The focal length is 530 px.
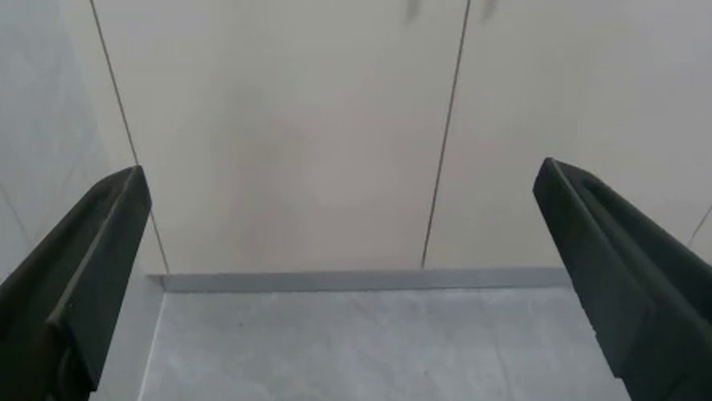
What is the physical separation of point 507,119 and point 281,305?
1.528ft

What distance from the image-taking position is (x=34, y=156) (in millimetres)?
462

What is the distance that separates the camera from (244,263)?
76.4cm

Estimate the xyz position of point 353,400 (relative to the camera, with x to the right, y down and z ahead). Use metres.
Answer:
(-0.007, 0.291, 0.758)

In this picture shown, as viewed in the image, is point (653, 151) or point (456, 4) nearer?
point (456, 4)

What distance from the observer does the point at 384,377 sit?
0.789 m

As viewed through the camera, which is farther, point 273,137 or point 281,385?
point 281,385

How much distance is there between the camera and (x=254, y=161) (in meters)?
0.644

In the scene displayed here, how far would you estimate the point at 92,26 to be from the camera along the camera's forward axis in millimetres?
509

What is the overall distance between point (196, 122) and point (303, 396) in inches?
16.76

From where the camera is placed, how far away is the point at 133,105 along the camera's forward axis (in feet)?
1.877

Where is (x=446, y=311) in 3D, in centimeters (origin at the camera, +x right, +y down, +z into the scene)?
(14.8, 18.7, 89.1)

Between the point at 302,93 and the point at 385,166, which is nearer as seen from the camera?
the point at 302,93

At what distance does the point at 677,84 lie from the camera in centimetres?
65.4

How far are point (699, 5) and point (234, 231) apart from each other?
61.1 centimetres

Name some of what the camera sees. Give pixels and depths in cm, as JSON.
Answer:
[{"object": "floor", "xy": [324, 374], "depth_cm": 78.3}]

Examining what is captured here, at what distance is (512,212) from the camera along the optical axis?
2.504 feet

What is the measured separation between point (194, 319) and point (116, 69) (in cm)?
43.9
